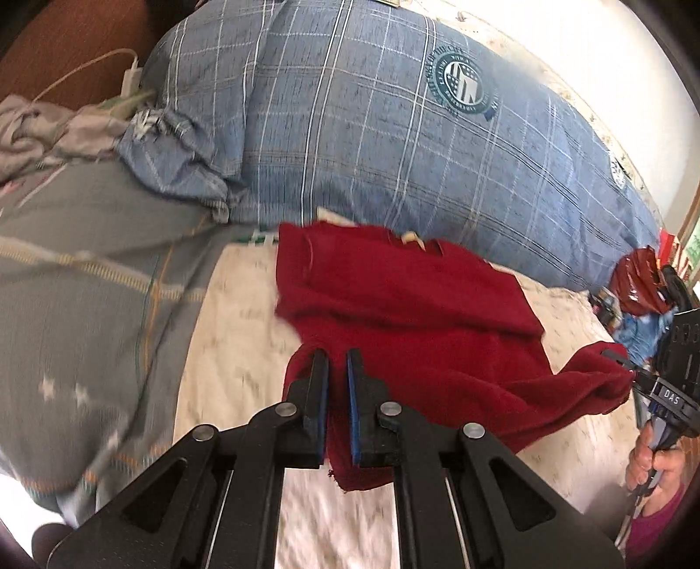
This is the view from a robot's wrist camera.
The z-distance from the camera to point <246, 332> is 24 centimetres.
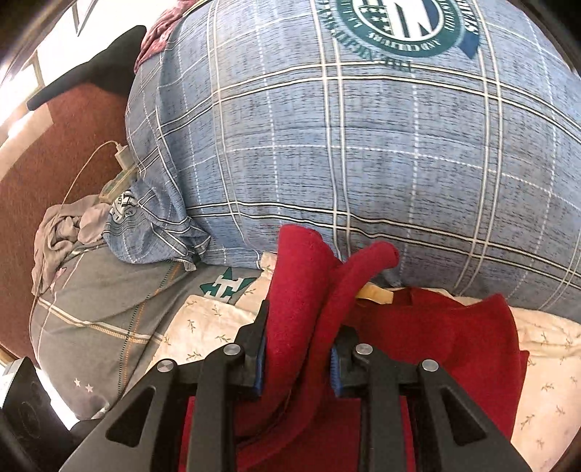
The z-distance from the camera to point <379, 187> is 20 centimetres.
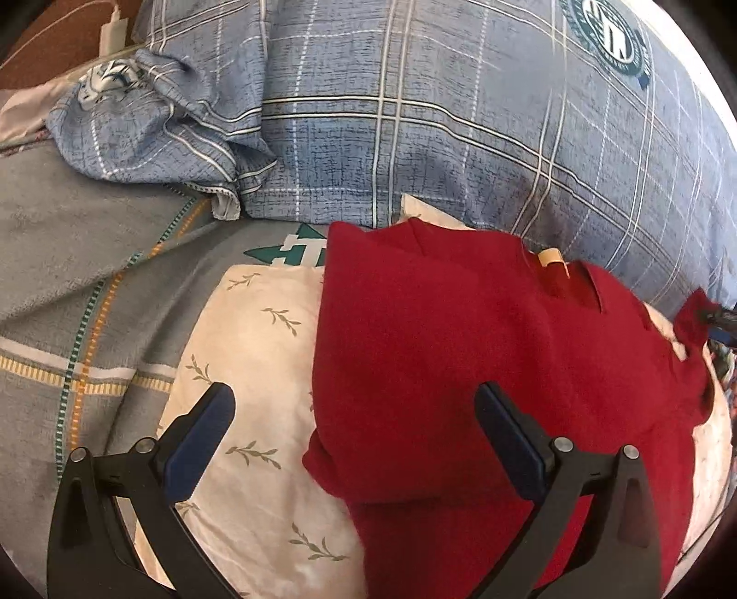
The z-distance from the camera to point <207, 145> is 17 centimetres.
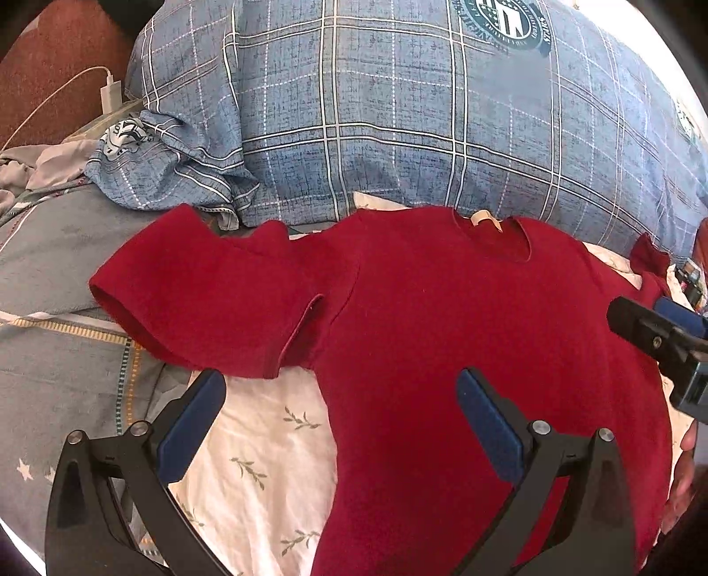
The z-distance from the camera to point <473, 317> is 18 centimetres.
